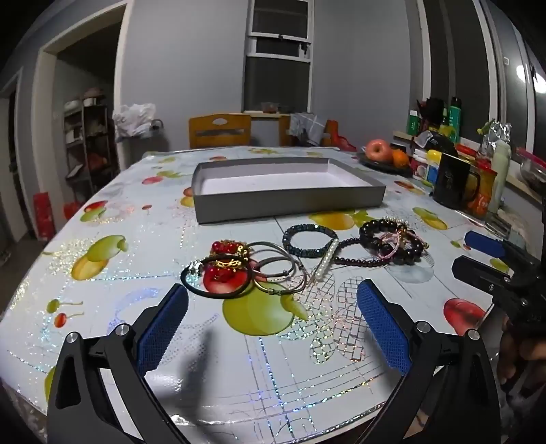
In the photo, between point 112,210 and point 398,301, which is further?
point 112,210

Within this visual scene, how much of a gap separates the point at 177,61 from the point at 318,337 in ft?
5.361

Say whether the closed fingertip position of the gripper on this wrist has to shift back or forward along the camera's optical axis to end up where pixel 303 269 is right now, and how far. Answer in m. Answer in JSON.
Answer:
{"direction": "forward", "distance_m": 0.053}

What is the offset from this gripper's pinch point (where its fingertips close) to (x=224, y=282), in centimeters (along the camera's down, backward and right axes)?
(1.2, -3.5, -4.1)

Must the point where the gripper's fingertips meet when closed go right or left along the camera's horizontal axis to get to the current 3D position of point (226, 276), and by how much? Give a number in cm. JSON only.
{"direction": "left", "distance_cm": 3.9}

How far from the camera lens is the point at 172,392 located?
0.080 metres

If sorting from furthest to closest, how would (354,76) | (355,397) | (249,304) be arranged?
(354,76) > (249,304) > (355,397)

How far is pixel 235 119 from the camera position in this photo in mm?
1222

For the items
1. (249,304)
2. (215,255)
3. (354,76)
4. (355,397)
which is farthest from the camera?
(354,76)

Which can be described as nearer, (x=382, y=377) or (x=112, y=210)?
(x=382, y=377)

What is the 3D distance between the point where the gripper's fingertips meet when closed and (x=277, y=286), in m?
0.037

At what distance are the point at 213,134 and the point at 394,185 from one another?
1.230 m

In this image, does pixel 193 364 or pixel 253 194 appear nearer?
pixel 193 364

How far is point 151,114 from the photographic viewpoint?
3.294 ft

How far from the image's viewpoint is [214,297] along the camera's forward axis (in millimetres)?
149

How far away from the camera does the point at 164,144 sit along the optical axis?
128.2cm

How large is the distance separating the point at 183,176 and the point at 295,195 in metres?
0.290

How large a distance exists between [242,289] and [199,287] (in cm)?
3.6

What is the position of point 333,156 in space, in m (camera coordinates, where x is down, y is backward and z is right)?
(-0.249, -0.703, 0.215)

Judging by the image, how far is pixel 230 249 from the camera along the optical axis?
0.191 metres

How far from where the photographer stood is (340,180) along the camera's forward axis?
16.76 inches

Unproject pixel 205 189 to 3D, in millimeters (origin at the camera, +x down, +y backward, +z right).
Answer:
(-64, -350, -119)

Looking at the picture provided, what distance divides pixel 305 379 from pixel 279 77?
67.57 inches

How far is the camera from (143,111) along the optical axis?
0.952m

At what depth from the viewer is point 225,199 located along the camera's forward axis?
9.37 inches

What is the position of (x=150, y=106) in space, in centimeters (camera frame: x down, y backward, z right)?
(-74.3, -98.7, -76.7)

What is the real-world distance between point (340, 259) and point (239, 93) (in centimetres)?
144.7
